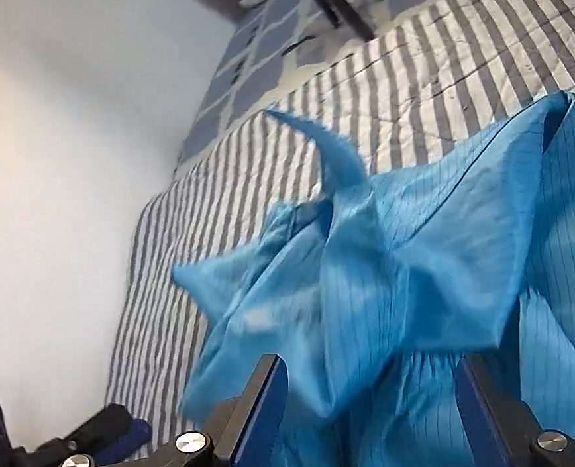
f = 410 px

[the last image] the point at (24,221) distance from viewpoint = 561 mm
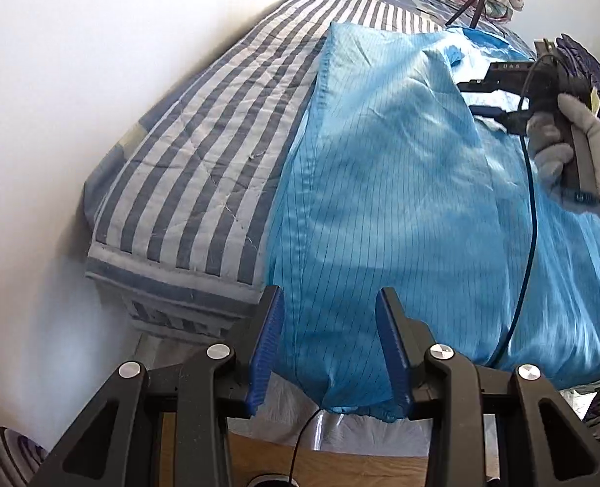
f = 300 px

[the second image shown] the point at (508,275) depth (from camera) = 224 mm
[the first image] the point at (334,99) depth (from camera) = 418 mm
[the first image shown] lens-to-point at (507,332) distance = 158 mm
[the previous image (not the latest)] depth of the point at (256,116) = 532 mm
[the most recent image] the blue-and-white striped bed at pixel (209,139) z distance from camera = 236 mm
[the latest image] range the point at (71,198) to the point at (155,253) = 92 mm
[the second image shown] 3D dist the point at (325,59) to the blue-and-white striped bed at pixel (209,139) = 189 mm
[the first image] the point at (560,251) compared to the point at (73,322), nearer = The point at (560,251)
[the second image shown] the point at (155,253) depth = 188 mm
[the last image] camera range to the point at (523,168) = 307 mm
